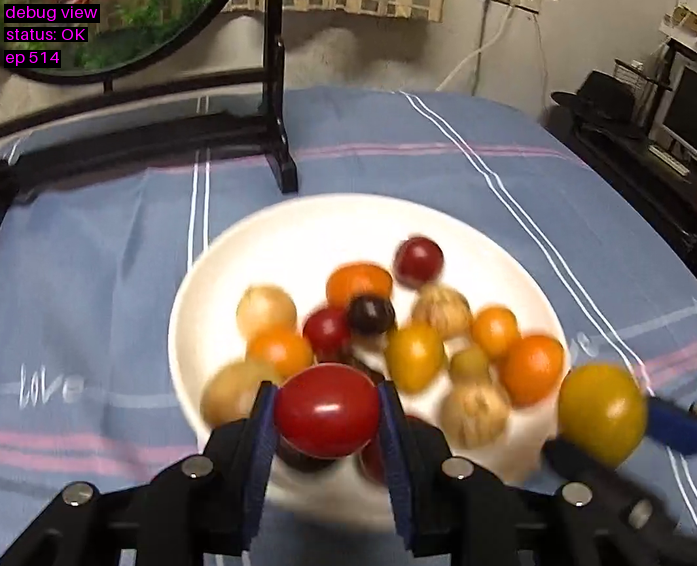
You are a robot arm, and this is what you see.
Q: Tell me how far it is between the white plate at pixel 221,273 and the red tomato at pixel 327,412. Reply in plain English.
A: The segment joining the white plate at pixel 221,273 and the red tomato at pixel 327,412 has a length of 7.2 inches.
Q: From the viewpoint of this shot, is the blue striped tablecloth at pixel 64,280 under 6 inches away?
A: Nope.
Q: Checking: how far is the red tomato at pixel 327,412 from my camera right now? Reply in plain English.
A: The image puts the red tomato at pixel 327,412 at a depth of 4.2 inches.
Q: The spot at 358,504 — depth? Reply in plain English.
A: By my estimate, the spot at 358,504 is 6.8 inches from the camera.
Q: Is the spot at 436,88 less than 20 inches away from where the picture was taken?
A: Nope.
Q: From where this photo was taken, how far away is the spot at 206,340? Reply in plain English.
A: The spot at 206,340 is at a depth of 9.2 inches.
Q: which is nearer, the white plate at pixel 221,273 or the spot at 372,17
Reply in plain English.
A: Of the white plate at pixel 221,273 and the spot at 372,17, the camera is closer to the white plate at pixel 221,273.
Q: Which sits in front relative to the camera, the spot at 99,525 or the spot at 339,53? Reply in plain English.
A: Of the spot at 99,525 and the spot at 339,53, the lower depth value goes to the spot at 99,525.
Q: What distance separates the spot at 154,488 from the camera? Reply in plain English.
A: In camera coordinates, the spot at 154,488 has a depth of 2.6 inches.
